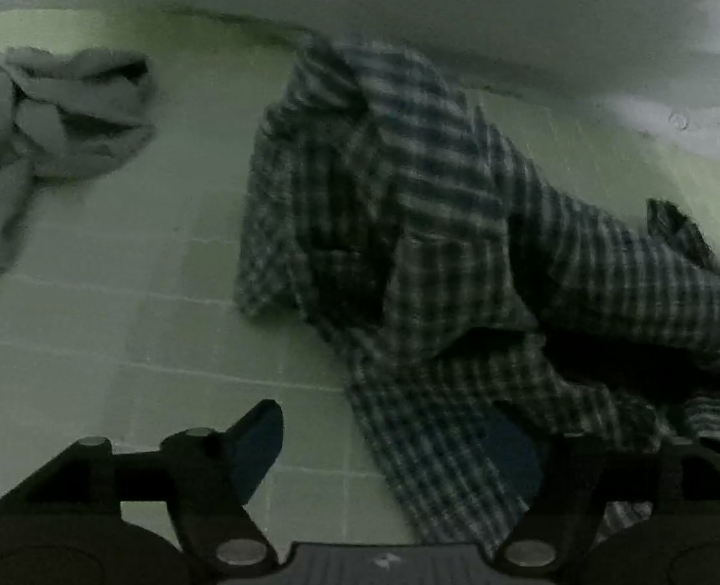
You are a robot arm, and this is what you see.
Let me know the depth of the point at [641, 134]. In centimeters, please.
approx. 47.2 cm
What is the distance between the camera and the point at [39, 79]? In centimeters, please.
approx. 30.1 cm
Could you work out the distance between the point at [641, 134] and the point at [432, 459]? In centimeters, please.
approx. 45.7 cm
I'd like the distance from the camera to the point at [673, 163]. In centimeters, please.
approx. 45.3 cm
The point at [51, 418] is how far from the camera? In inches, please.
approx. 8.8 in
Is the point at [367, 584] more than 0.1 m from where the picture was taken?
no
